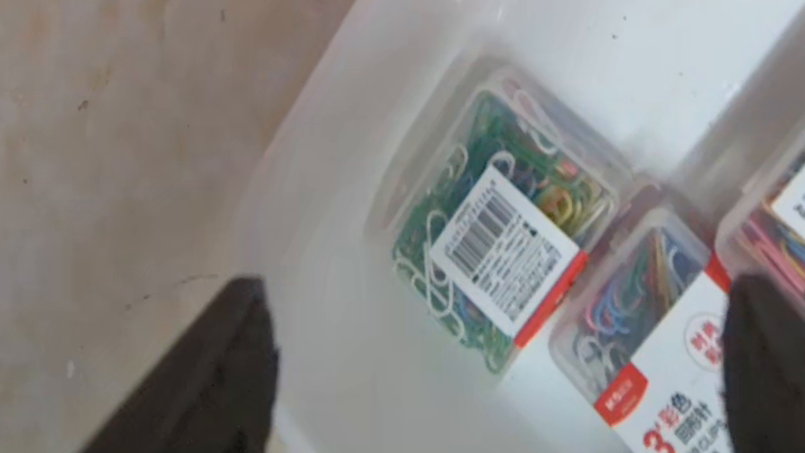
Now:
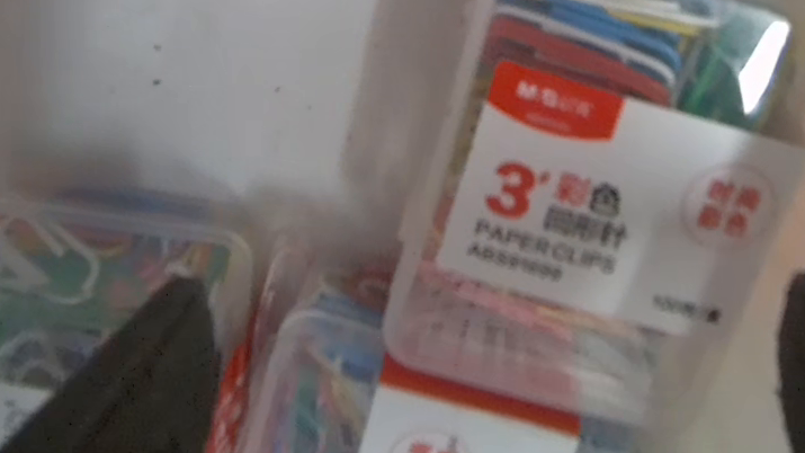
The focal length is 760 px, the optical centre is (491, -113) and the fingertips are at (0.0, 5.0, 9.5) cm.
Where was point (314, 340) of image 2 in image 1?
[664, 232]
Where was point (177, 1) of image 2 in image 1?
out of view
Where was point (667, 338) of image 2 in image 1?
out of view
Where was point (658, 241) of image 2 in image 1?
out of view
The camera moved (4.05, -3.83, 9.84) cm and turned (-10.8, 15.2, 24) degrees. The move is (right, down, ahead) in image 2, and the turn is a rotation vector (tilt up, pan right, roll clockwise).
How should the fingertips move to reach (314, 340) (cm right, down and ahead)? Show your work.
In image 1: (664, 232)
Lens distortion: small
Corrected for the turn = (664, 232) rotated by (10.8, -15.2, -24) degrees = (545, 15)
Parallax in y = 15 - 340 = -325 px
Pixels from centre = 15 - (-113) = 128 px
Depth = (focal length * move down - pixels from centre * move ahead) / parallax = (760 * (-3.83) - 128 * 9.84) / (-325) = (-2910.8 - 1259.52) / (-325) = -4170.32 / (-325) = 12.8 cm
Right of the camera ~ -3.0 cm
Down from the camera ~ 7.2 cm
From the fingertips = (right, down, depth) - fingertips = (-3.0, 7.2, 12.8) - (0.0, 5.0, 9.5) = (-3.0, 2.2, 3.3) cm
Would the fingertips close on that exact spot? no
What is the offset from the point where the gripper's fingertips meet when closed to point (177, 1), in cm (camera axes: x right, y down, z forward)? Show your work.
In image 1: out of view, so can't triangulate
Depth ~ 12.8 cm
Right of the camera = (x - centre x) * depth / focal length = (177 - 491) * 12.8 / 760 = -5.3 cm
Down from the camera = (y - centre y) * depth / focal length = (1 - (-113)) * 12.8 / 760 = 1.9 cm
From the fingertips = (right, down, depth) - fingertips = (-5.3, 1.9, 12.8) - (0.0, 5.0, 9.5) = (-5.3, -3.1, 3.3) cm
Would the fingertips close on that exact spot? no
